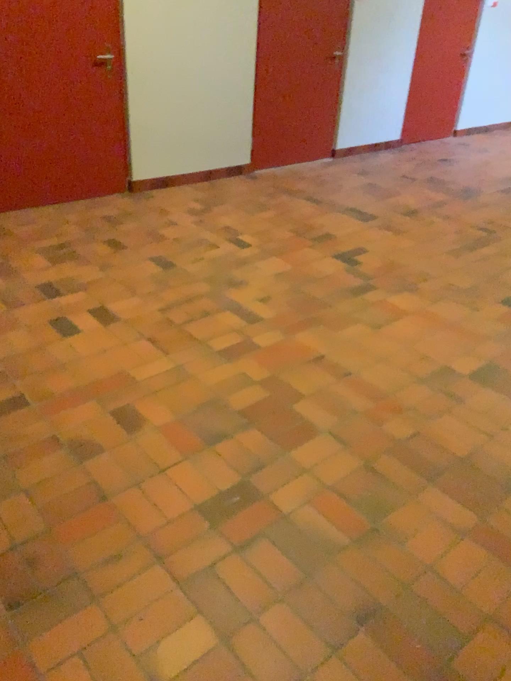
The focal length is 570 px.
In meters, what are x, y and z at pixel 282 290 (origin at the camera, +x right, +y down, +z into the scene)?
(0.16, -0.25, 3.29)

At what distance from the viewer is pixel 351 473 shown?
203 cm

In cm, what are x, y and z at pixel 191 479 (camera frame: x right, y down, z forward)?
(-22, 50, 196)

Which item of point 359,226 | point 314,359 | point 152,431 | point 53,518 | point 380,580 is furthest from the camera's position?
point 359,226

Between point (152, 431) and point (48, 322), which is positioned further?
point (48, 322)

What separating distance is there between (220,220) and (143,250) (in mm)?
803

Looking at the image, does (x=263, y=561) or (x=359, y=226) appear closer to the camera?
(x=263, y=561)

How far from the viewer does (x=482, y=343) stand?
2.88 metres

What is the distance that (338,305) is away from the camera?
3.16 metres

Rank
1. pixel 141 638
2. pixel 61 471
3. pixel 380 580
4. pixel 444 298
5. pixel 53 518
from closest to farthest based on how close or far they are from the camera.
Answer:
pixel 141 638 → pixel 380 580 → pixel 53 518 → pixel 61 471 → pixel 444 298

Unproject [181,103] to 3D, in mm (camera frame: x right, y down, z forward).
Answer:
(-598, -1867, 4641)

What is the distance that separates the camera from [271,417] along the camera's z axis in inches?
89.6

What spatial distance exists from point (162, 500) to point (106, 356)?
93 cm

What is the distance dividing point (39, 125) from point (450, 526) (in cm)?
370

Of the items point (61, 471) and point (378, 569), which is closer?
point (378, 569)

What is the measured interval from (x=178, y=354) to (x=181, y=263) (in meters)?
1.03

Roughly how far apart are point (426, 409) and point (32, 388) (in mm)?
1633

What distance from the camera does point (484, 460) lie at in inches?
83.4

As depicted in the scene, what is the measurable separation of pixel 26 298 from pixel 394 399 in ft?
6.41

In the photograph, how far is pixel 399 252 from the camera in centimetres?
391

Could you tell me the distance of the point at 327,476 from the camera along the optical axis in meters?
2.01

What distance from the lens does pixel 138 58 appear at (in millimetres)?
4246

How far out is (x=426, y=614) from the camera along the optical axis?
157 centimetres
